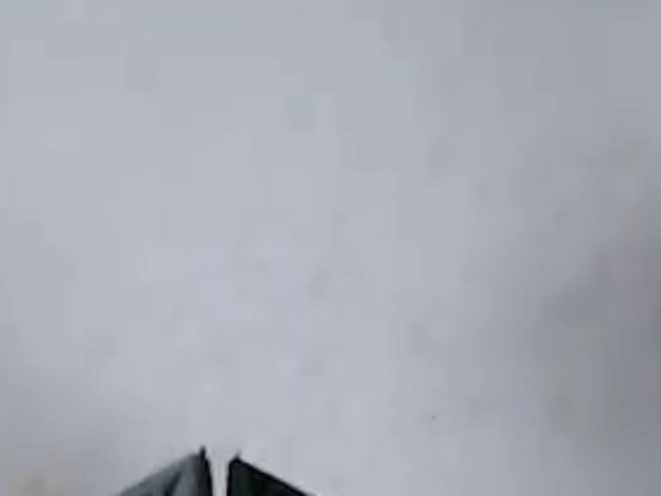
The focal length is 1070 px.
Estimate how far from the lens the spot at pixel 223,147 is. Somewhere near 0.229m.
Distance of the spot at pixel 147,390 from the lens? 0.204m, roughly.
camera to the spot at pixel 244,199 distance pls 0.222m or so.
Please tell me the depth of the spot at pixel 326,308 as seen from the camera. Close to 0.209m.
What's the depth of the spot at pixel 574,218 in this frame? Its depth is about 0.213m.
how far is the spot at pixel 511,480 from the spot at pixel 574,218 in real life Close to 0.054m.
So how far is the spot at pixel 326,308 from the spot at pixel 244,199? It's about 0.031m.
